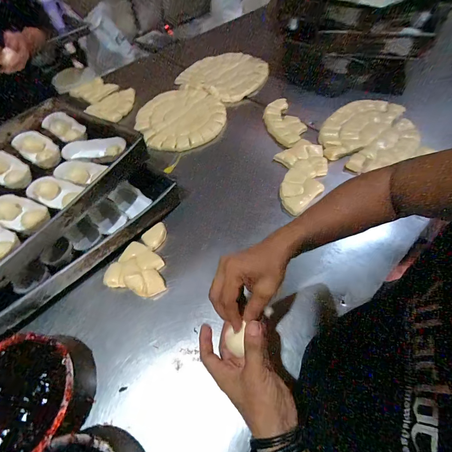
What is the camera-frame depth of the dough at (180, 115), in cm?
83.7
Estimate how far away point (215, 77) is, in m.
1.014
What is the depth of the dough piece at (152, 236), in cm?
60.1
